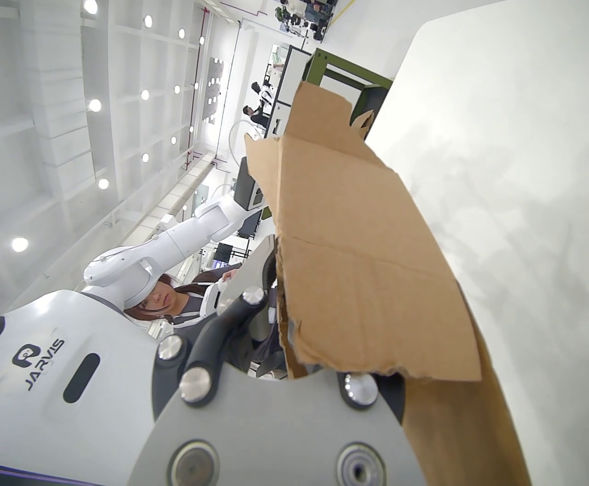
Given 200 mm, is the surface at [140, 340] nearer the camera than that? no
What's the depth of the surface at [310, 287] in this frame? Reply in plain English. I'd say 72 mm.
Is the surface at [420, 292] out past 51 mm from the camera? yes
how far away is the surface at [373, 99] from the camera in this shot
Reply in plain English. 887 mm or so.
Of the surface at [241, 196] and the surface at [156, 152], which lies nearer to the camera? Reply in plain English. I'd say the surface at [241, 196].
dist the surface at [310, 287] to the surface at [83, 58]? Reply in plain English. It comes to 6137 mm.
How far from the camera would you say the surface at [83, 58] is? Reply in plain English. Approximately 3689 mm.
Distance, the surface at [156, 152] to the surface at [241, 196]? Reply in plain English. Just about 7004 mm.
